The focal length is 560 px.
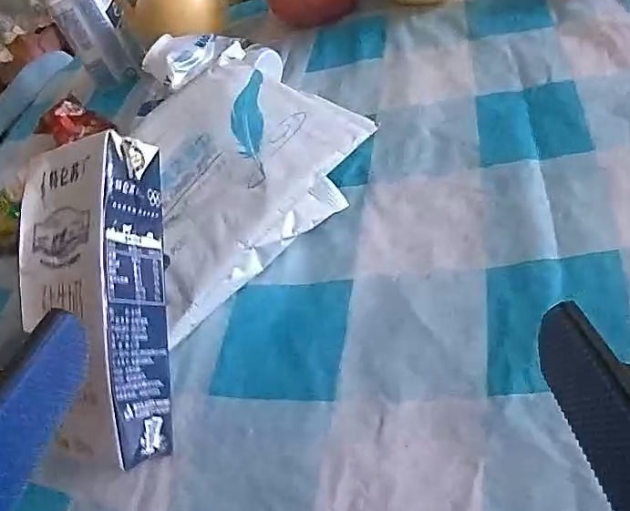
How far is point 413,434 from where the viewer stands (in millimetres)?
188

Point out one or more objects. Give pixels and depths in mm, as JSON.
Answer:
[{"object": "carton", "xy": [105, 282], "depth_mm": 197}, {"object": "white bag", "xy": [251, 155], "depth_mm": 238}]

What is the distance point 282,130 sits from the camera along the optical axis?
0.24 m

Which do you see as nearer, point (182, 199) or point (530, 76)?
point (182, 199)

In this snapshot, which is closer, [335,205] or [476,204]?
[476,204]

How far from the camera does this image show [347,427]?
0.20 metres

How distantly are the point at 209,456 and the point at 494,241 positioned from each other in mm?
143

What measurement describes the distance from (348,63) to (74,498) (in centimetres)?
29.6

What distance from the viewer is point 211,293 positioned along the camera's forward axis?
0.24 m

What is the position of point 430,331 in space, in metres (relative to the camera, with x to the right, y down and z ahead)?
(0.044, 0.030, 0.211)

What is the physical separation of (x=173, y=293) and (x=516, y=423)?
146mm

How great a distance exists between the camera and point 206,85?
248mm

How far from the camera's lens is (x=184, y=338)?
0.25m

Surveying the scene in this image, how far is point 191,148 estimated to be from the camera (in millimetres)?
242

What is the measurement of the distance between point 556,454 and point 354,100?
22.9cm

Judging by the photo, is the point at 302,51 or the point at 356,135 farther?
the point at 302,51

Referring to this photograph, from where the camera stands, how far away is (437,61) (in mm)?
317

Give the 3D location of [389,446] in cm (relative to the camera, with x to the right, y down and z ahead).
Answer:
(2.6, 6.8, 18.8)
